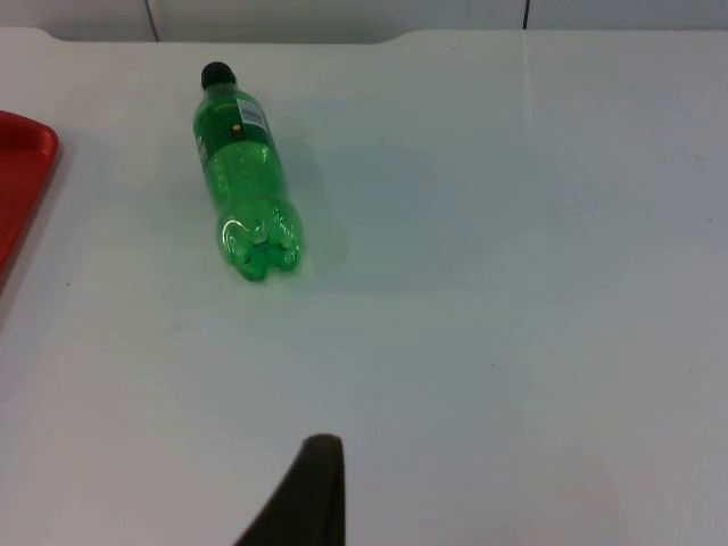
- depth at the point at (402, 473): 41.5 centimetres
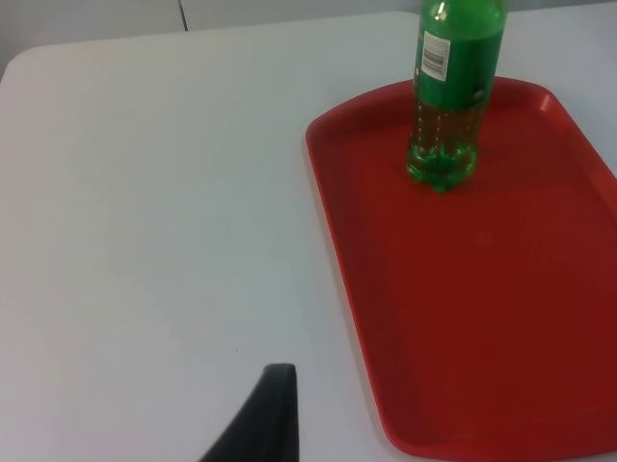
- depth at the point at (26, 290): 48.5 centimetres
